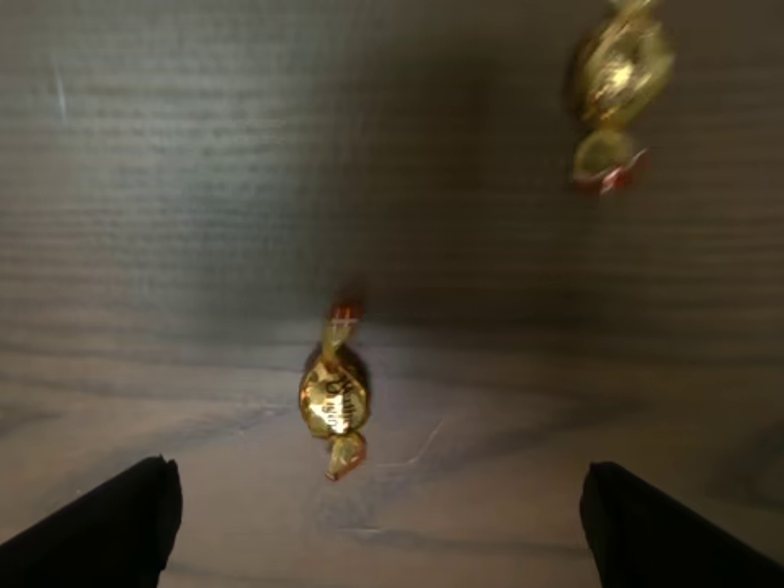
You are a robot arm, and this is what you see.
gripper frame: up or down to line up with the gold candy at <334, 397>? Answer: down
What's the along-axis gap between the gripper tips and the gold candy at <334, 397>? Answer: 2 inches
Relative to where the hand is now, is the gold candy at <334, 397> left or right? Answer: left
